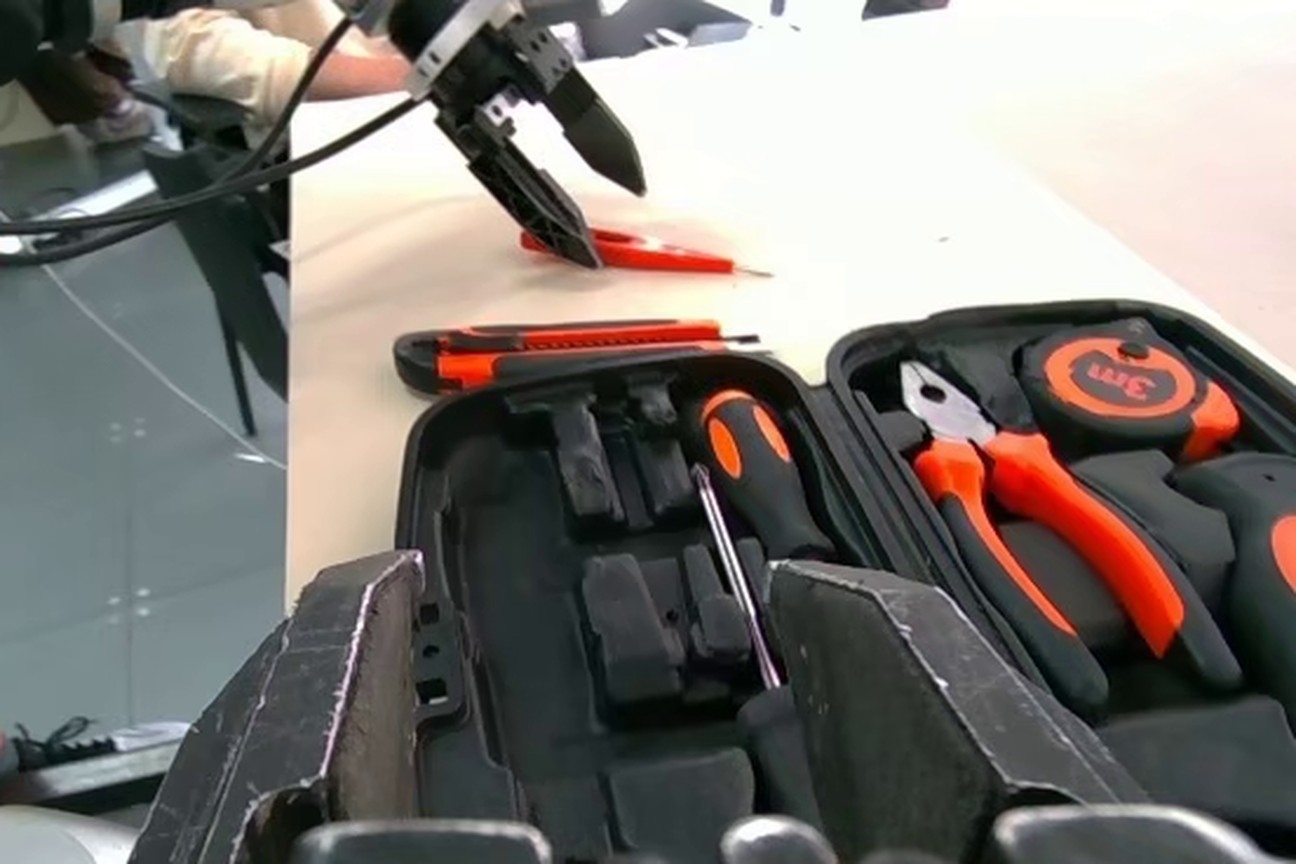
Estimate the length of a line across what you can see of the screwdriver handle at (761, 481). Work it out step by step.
Actual size ≈ 2.4 cm
Edge pixels: (727, 497), (795, 466)
Size in the image = √((795 - 727)² + (497 - 466)²) = 75 px
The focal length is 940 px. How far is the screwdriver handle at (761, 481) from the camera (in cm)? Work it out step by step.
Depth = focal length × actual size / size in the image = 940 × 2.4 / 75 = 30.1 cm
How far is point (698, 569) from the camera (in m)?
0.28
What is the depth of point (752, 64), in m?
0.65
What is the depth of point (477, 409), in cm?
33.7
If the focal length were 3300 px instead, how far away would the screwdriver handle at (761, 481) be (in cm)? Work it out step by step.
Depth = focal length × actual size / size in the image = 3300 × 2.4 / 75 = 105.6 cm
